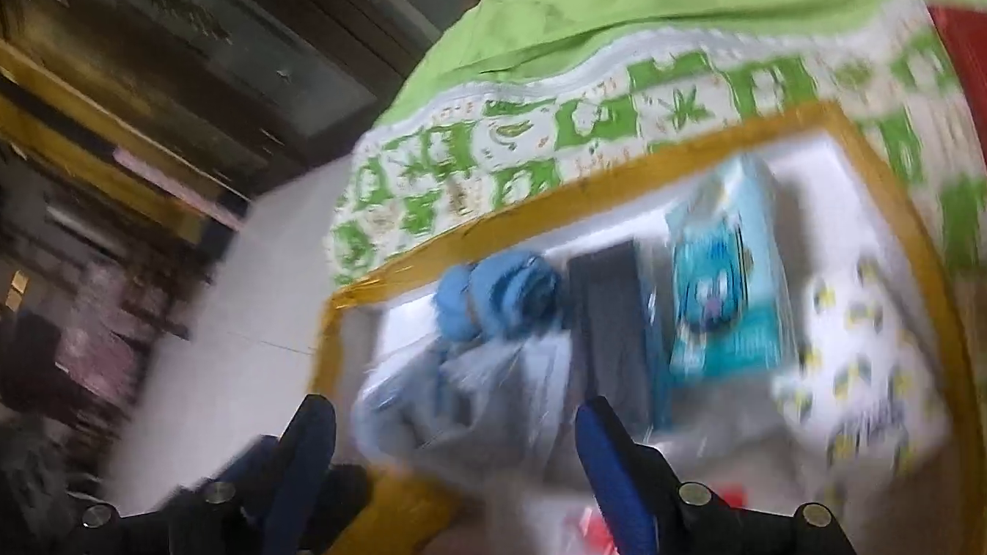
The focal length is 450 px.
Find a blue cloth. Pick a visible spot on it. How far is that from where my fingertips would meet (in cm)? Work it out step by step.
Where the fingertips would meet: at (457, 408), depth ≈ 12.9 cm
Blue cloth: at (503, 295), depth ≈ 18.9 cm
Ahead = object depth − fingertip depth = 18.9 − 12.9 = 6.0 cm
Right of the fingertips ≈ 2.0 cm
Down from the fingertips ≈ -3.1 cm
Distance = √(ahead² + right² + down²) = √(6.0² + 2.0² + (-3.1)²) = 7.0 cm
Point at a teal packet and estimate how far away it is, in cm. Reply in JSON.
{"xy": [735, 325], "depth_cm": 11.9}
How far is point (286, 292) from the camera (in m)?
1.61
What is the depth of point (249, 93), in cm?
152.1
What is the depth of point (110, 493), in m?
2.88
